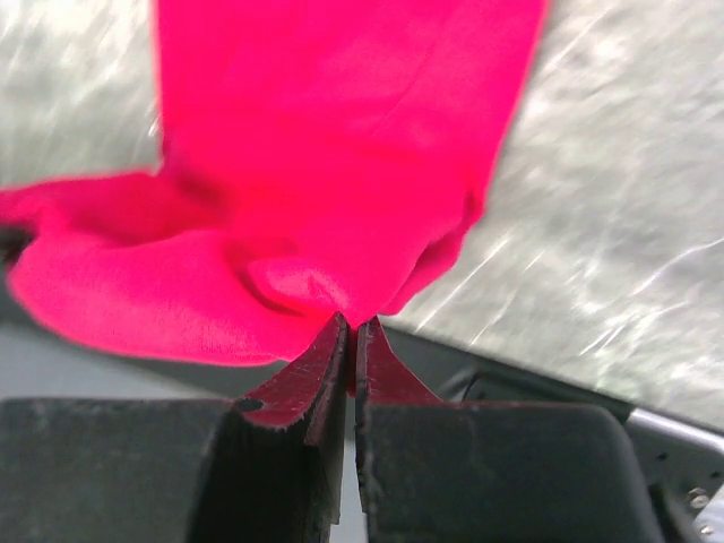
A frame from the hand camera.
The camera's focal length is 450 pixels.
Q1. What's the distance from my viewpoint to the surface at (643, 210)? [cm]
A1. 27.8

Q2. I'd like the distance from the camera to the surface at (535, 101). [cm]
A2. 26.7

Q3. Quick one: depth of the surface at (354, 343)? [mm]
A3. 119

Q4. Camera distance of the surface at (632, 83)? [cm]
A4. 25.5

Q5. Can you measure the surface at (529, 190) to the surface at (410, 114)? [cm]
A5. 9.1

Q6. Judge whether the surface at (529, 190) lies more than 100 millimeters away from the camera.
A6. Yes

